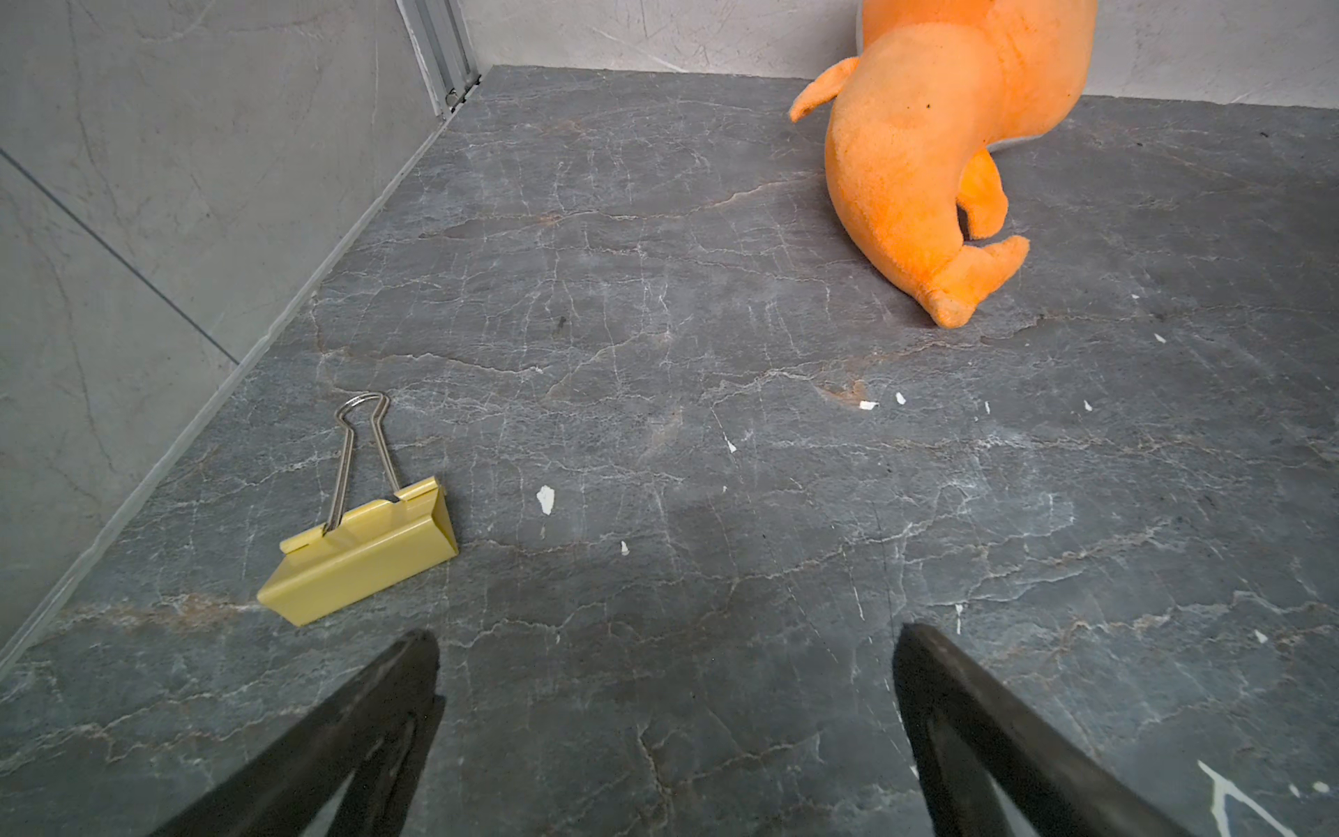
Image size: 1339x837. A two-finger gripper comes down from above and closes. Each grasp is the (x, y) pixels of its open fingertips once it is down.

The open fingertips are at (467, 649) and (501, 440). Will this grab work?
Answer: No

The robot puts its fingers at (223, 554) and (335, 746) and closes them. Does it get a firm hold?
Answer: No

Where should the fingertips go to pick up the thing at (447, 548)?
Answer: [[248, 587], [490, 508]]

